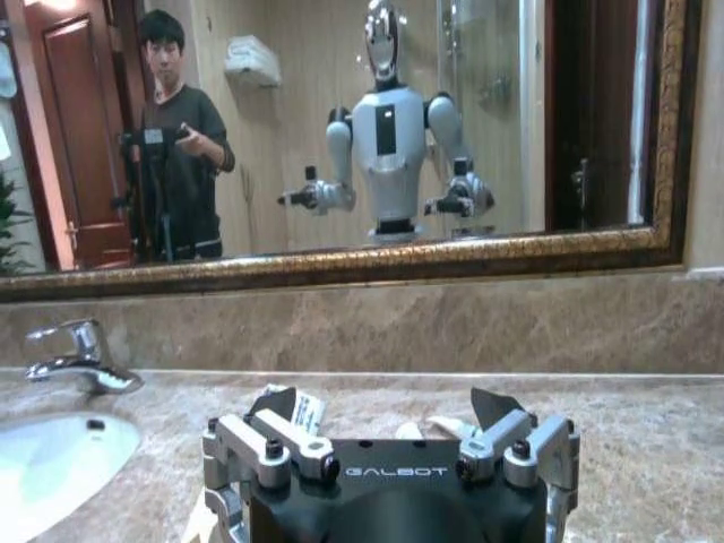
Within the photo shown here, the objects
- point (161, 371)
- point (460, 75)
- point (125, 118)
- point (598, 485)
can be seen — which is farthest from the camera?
point (460, 75)

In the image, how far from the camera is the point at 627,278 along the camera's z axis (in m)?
0.557

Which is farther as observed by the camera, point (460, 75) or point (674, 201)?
point (460, 75)

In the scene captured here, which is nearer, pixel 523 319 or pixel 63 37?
pixel 523 319

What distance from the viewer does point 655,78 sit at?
0.473 meters

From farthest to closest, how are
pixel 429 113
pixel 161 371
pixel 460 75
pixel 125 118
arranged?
pixel 460 75
pixel 125 118
pixel 429 113
pixel 161 371

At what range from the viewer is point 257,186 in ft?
9.540

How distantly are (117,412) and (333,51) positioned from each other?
8.803ft

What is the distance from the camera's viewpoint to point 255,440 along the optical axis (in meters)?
0.129

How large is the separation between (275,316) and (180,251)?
4.159ft

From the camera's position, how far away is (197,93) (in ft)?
5.987

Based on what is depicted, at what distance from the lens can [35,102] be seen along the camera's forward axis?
222.0 cm

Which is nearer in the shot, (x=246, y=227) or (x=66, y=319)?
(x=66, y=319)

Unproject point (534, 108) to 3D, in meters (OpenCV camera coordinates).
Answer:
(0.897, -0.681, 1.951)

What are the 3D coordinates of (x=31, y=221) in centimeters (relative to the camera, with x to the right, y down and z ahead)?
(-144.1, -18.7, 158.0)

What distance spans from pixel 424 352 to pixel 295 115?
8.770ft

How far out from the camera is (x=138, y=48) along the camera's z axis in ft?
7.067

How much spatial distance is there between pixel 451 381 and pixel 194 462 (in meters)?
0.409

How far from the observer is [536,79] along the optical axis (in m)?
1.919

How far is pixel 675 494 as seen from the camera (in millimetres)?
382

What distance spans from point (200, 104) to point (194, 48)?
65.0 cm

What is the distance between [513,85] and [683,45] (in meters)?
2.645

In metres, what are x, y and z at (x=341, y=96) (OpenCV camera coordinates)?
(-0.189, -1.056, 2.845)
